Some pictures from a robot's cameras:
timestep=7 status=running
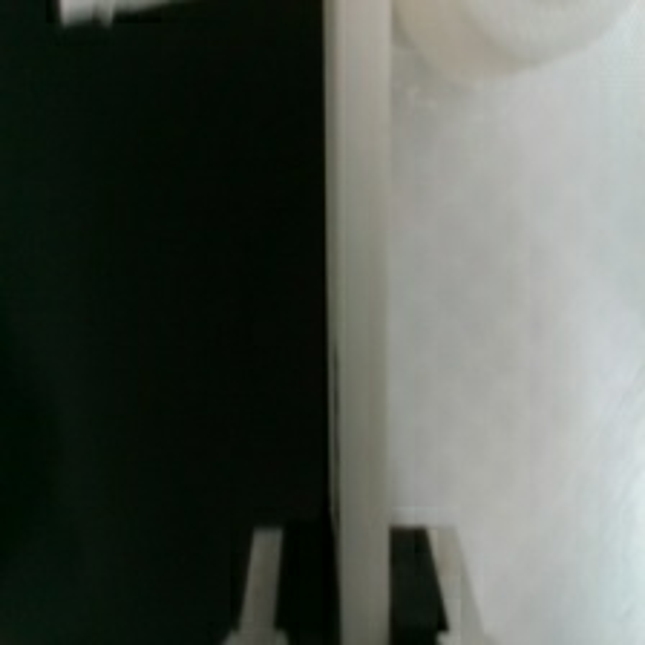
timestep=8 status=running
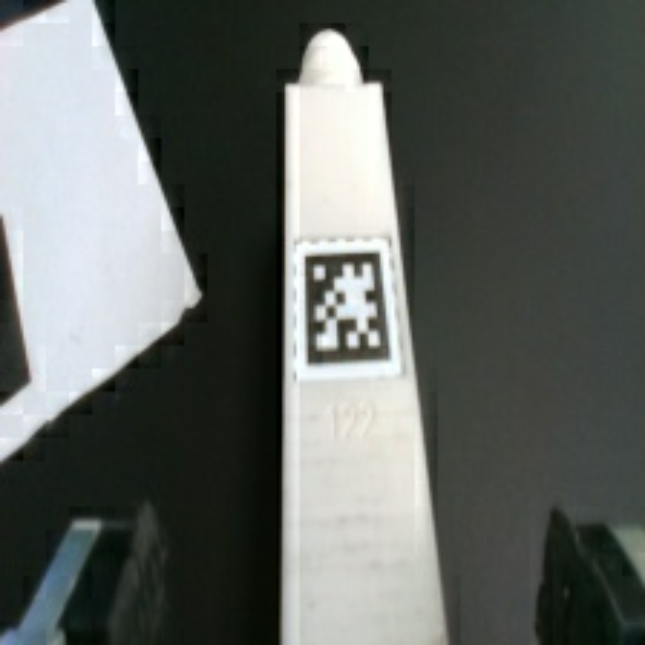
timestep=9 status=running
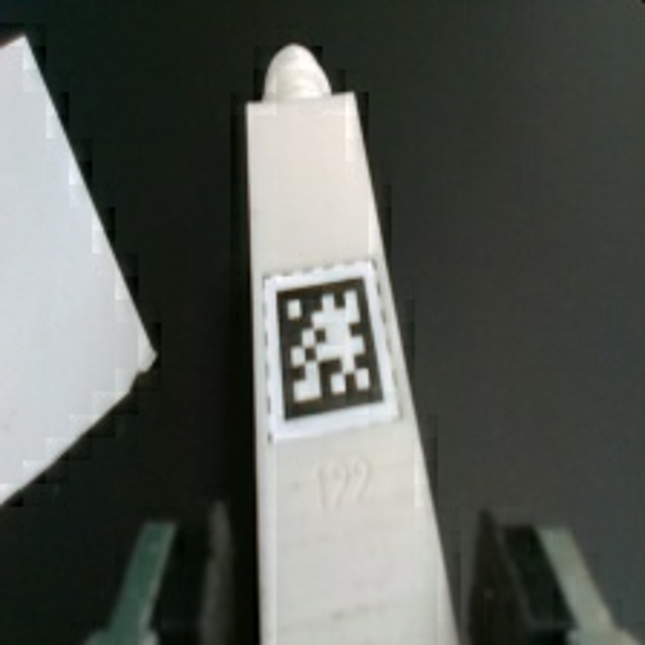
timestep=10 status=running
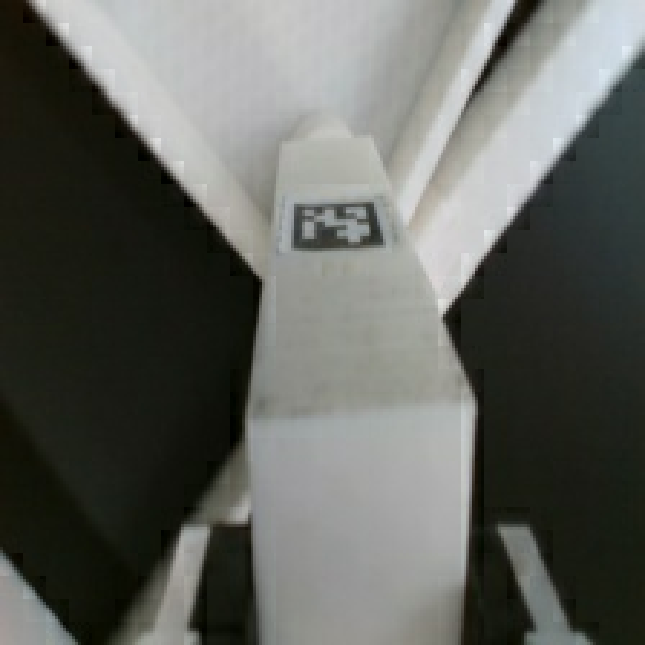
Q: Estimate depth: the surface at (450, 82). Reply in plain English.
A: The camera is 0.169 m from the surface at (450, 82).
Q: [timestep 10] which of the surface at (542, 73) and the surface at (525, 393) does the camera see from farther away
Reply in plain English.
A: The surface at (525, 393), it's more distant.
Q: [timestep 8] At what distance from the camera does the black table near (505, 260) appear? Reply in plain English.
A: The black table near (505, 260) sits about 0.160 m away.
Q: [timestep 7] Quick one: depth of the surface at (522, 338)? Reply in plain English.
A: Looks like 0.132 m.
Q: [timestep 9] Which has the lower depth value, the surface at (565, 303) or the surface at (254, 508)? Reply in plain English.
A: The surface at (254, 508) is in front.
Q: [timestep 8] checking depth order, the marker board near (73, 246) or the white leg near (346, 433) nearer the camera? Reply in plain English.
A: The white leg, it seems.
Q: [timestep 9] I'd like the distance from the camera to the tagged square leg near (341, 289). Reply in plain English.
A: About 0.099 m from the camera.
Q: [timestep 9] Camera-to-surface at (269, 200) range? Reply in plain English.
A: That's 0.111 m.
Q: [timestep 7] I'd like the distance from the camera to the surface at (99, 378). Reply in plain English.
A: Its depth is about 0.138 m.
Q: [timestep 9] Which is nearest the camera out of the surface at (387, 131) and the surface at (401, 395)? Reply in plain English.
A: It looks like the surface at (401, 395) is nearer.
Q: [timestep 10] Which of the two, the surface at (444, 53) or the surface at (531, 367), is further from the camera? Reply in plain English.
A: That's the surface at (531, 367).
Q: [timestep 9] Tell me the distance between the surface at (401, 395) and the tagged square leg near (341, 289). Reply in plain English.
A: ~0.020 m
